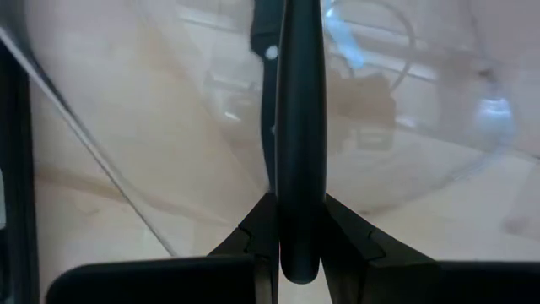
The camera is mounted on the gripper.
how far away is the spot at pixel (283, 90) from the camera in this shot 7.8 cm
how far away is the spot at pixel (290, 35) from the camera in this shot 7.5 cm
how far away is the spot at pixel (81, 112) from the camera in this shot 17.0 cm
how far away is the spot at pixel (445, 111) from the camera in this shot 14.3 cm
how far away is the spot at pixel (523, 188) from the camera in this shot 15.1 cm
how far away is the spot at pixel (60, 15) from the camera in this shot 15.3 cm
